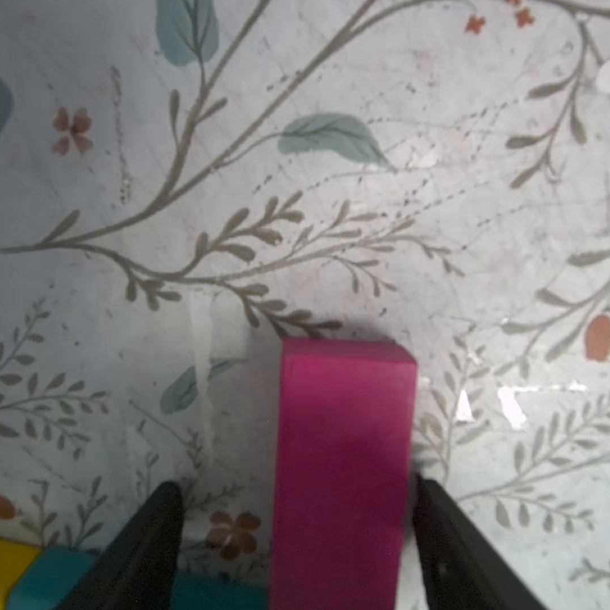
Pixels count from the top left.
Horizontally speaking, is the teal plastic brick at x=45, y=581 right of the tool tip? No
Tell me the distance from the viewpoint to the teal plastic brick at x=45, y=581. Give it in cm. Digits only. 9
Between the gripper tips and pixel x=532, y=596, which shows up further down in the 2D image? Pixel x=532, y=596
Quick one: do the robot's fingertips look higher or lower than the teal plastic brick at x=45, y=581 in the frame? Higher
